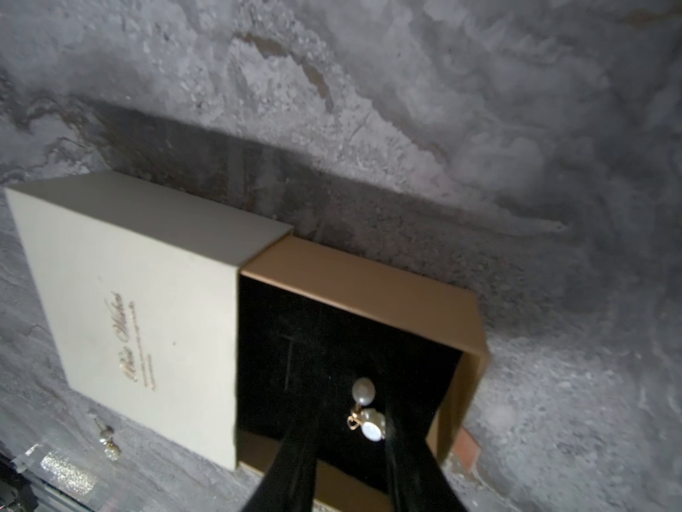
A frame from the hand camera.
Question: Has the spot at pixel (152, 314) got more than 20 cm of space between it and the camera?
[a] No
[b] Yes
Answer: a

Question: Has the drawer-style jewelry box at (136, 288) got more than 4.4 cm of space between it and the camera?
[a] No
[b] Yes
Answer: b

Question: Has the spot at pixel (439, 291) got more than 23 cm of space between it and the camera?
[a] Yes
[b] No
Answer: b

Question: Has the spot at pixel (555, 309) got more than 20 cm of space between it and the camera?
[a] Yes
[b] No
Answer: b

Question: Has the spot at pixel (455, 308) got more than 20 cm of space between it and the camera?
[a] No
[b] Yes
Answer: a

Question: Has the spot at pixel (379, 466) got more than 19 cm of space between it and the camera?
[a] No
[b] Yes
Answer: a

